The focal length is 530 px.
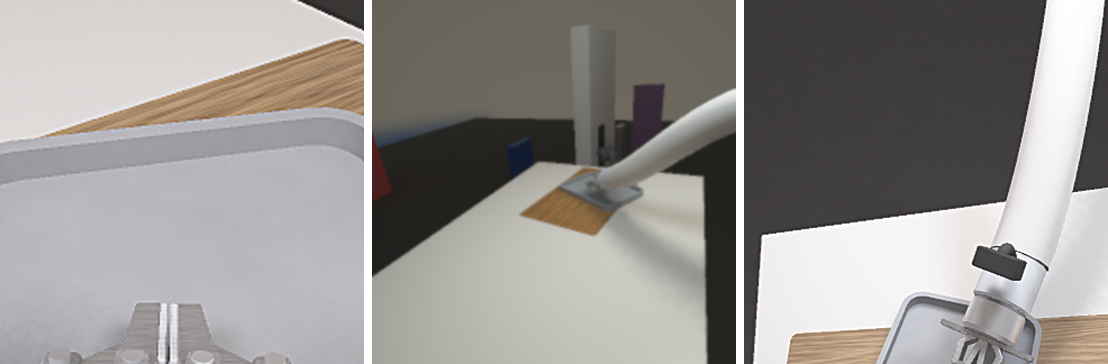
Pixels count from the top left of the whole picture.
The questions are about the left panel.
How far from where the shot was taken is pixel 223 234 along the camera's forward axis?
0.206 meters

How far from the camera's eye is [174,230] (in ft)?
0.680

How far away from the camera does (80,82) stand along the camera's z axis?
294 mm

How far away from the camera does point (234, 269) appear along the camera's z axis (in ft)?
0.634

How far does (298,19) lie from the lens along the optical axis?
35.7 centimetres

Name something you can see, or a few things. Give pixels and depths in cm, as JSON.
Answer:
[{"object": "tray", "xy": [315, 290], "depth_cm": 18.7}]
